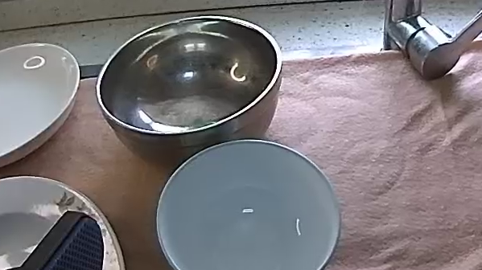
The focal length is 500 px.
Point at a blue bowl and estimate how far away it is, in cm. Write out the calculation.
Location: (246, 227)
Opposite edges: (157, 221), (339, 221)
Size in the image = 339 - 157 = 182 px
Real size ≈ 11.1 cm
Depth = focal length × real size / size in the image = 500 × 11.1 / 182 = 30.5 cm
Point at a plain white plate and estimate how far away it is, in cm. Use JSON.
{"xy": [14, 96], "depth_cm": 45.4}
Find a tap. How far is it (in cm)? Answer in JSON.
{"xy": [434, 53], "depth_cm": 43.9}
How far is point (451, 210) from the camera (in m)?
0.351
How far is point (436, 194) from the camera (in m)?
0.362
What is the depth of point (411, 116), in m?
0.423
